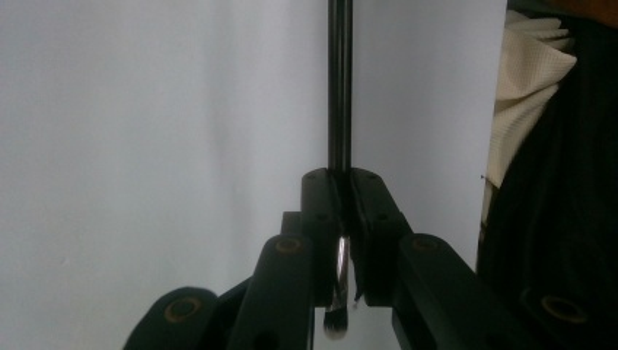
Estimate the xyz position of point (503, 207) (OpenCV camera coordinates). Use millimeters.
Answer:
(153, 26, 249)

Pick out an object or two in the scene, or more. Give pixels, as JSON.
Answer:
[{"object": "pen", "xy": [338, 110]}]

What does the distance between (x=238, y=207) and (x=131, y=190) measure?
55 millimetres

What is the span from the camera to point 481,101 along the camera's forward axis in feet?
0.604

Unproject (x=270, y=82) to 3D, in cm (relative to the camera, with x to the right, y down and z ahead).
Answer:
(-2.1, -5.0, 17.1)

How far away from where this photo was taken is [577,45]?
9.56 inches

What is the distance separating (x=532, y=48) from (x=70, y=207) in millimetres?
327

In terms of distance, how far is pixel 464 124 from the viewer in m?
0.183

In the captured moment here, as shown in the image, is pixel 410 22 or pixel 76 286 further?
pixel 410 22

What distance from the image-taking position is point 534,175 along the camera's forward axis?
0.239 metres

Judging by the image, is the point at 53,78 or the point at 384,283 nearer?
the point at 384,283

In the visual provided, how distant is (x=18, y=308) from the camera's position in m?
0.156

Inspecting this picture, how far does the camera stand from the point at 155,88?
16.4 centimetres

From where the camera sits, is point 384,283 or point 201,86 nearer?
point 384,283

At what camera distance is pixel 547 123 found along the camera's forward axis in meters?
0.245

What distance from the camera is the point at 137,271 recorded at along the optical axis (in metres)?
0.162

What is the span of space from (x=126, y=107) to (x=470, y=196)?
19.5 cm

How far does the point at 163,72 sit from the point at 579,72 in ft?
0.934
